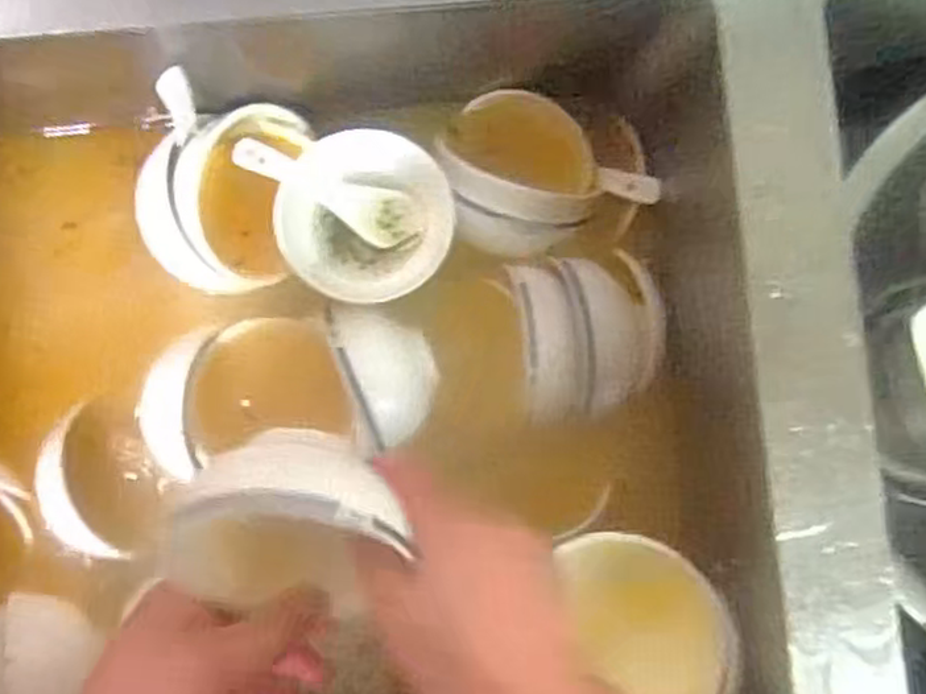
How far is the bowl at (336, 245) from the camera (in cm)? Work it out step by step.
Opposite edges: (273, 215), (457, 215)
Actual span across the line of sight ≈ 11.7 cm
Apparent span = 457 − 273 = 184 px
Focal length ≈ 920 px
Distance = focal length × actual span ÷ apparent span = 920 × 11.7 ÷ 184 = 58.5 cm
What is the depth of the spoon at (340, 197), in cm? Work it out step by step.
Opposite edges: (231, 160), (422, 229)
Actual span across the line of sight ≈ 13.1 cm
Apparent span = √((422 − 231)² + (229 − 160)²) = 203 px
Distance = focal length × actual span ÷ apparent span = 920 × 13.1 ÷ 203 = 59.4 cm
